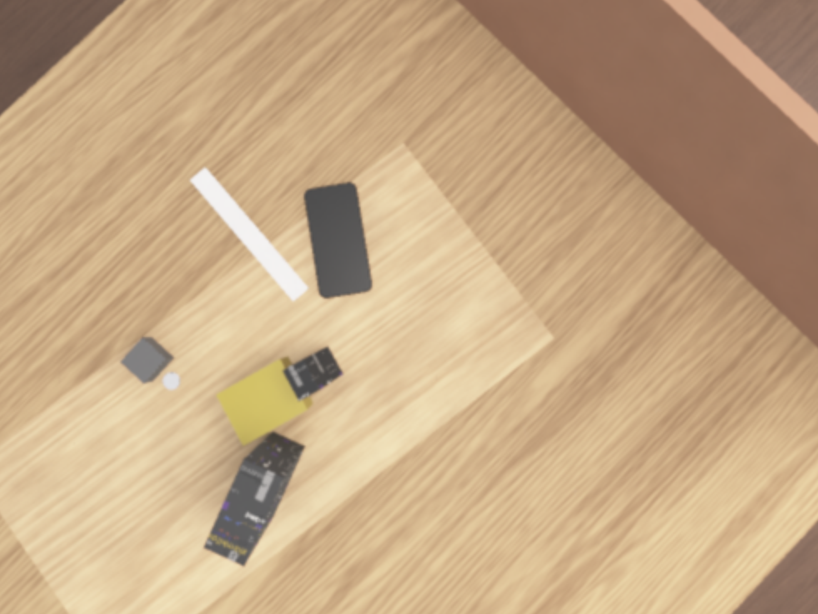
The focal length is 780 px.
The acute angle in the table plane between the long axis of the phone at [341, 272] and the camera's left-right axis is 81 deg.
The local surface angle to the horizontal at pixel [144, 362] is 0 deg.
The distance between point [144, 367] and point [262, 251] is 207 mm.
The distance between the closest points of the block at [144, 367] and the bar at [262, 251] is 163 mm.
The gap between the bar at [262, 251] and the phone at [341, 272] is 13 mm.
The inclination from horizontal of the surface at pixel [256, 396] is 0 deg.
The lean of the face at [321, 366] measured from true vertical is 17 deg.
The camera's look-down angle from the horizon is 88 deg.
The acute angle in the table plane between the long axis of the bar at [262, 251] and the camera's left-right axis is 49 deg.
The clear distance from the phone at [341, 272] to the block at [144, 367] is 204 mm.
